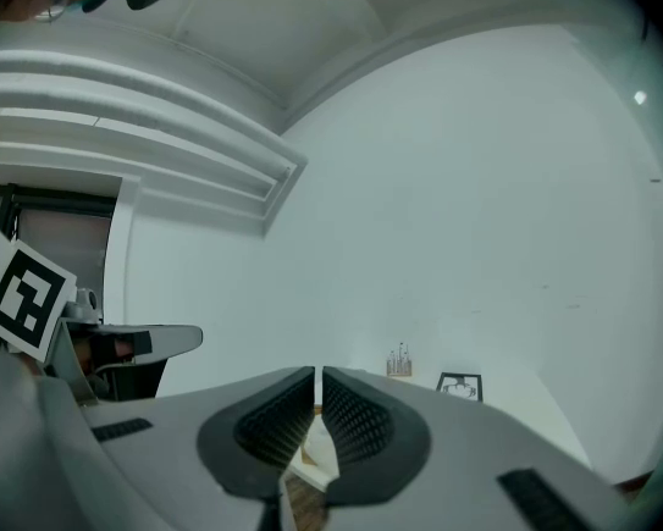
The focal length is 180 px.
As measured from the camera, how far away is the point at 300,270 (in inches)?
40.50

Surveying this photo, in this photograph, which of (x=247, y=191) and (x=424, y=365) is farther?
(x=247, y=191)

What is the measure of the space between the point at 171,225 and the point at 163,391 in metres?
0.94

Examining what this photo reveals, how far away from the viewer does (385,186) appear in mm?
788

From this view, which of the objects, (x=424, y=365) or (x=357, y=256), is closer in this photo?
(x=424, y=365)

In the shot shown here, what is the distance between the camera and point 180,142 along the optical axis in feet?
2.65

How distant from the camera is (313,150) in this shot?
108.5cm

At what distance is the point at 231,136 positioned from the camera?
0.87 metres

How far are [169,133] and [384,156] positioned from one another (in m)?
1.12

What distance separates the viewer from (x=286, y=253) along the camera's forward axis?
3.669 feet

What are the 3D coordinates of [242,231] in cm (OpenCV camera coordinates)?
(-61.6, -24.4, 119.0)

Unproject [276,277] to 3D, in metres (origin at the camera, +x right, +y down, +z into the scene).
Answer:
(-0.352, 0.077, 1.146)

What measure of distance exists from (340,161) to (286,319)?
95.7cm

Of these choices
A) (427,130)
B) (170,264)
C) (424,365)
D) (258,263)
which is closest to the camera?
(424,365)

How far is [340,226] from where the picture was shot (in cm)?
90.9

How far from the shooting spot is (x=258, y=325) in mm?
1141

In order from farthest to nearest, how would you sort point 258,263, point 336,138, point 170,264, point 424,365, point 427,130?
point 258,263, point 336,138, point 170,264, point 427,130, point 424,365

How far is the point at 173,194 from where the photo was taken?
34.52 inches

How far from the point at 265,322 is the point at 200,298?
0.45m

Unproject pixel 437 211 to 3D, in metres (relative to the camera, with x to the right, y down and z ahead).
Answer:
(0.409, -0.209, 0.654)

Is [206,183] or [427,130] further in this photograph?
[206,183]

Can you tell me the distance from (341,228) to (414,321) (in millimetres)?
535

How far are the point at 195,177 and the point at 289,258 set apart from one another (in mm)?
857
